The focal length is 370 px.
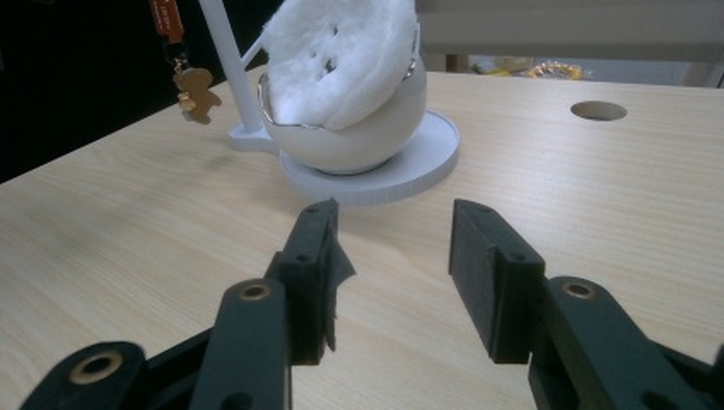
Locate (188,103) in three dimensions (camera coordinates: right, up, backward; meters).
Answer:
(-0.164, 0.097, -0.352)

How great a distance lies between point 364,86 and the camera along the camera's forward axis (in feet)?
0.73

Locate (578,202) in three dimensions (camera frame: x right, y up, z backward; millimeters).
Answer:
(155, 2, -264)

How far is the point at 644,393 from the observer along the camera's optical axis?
0.155 feet

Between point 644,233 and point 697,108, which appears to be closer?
point 644,233

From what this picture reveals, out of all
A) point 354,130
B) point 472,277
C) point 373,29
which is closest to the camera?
point 472,277

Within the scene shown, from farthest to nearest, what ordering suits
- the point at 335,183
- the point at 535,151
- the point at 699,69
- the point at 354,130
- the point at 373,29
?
the point at 699,69, the point at 535,151, the point at 335,183, the point at 354,130, the point at 373,29

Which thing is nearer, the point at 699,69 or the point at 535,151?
the point at 535,151

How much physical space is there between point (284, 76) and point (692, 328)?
0.981ft

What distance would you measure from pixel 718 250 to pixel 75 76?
2.514ft

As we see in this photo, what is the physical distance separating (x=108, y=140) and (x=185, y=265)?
322 millimetres

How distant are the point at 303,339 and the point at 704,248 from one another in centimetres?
25.7

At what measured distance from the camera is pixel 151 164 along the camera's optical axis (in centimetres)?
40.6

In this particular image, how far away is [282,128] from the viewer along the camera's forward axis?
271mm

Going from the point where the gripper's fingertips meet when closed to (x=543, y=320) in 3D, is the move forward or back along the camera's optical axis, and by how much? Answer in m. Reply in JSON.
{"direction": "back", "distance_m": 0.042}

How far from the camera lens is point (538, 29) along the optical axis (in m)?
1.43

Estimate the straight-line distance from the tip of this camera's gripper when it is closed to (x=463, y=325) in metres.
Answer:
0.11

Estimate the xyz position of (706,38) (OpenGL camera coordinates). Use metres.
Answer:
(1.152, 0.556, -1.238)

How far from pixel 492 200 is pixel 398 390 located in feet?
0.53

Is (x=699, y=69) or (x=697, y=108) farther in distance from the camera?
(x=699, y=69)

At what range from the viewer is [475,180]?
30.3 centimetres

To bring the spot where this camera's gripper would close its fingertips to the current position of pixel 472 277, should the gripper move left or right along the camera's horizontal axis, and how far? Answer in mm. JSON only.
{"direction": "right", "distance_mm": 18}

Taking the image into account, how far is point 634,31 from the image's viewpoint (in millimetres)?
1308

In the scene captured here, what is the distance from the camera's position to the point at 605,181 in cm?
27.9

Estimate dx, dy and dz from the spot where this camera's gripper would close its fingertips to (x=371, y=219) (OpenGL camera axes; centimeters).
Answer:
(-0.1, -0.5, -16.7)

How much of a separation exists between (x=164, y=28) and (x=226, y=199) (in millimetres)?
160

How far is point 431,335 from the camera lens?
196 millimetres
